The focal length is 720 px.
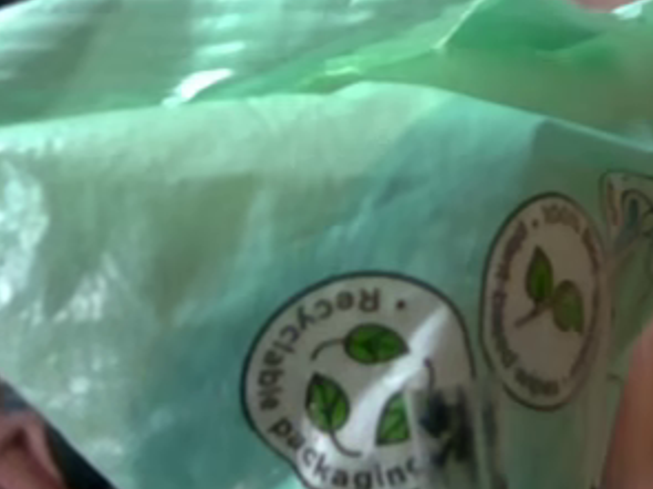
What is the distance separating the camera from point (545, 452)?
0.229ft

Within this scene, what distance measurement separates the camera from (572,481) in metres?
0.070

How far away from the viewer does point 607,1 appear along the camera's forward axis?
32.3 centimetres

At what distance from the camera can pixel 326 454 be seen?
7.0cm

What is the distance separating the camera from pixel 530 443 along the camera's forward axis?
69 mm
